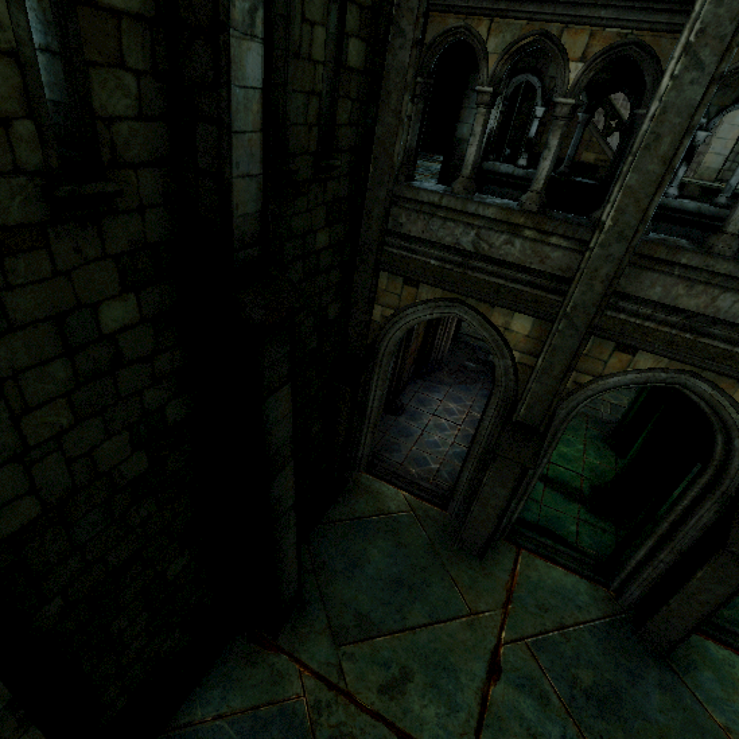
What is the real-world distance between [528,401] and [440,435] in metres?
4.93

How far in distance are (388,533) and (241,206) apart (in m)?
6.73

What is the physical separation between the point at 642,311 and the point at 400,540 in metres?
5.59

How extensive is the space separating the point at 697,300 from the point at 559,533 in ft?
19.0

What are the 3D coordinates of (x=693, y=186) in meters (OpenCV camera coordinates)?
(12.57, -7.09, 17.74)

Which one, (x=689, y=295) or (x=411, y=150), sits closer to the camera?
(x=689, y=295)

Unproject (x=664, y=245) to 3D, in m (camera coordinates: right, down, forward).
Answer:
(3.46, -1.45, 5.34)

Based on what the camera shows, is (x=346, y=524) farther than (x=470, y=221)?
Yes

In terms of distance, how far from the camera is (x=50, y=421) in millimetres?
3105

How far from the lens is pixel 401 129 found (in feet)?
19.4

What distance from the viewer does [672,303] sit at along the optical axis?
566 cm

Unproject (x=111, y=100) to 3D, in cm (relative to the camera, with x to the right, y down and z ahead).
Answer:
(-172, -178, 285)

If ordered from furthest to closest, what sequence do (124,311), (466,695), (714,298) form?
(466,695) → (714,298) → (124,311)

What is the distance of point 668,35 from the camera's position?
4.81m

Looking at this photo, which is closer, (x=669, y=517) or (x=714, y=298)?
(x=714, y=298)

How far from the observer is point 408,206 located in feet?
21.2

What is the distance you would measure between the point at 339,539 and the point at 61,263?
22.0 ft

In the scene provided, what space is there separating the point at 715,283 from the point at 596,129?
1658 centimetres

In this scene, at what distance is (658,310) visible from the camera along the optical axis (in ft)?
18.7

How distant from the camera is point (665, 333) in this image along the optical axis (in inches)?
222

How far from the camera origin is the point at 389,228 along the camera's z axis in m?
6.81

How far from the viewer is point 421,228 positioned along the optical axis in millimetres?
6599

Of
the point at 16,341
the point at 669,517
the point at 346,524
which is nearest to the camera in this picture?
the point at 16,341
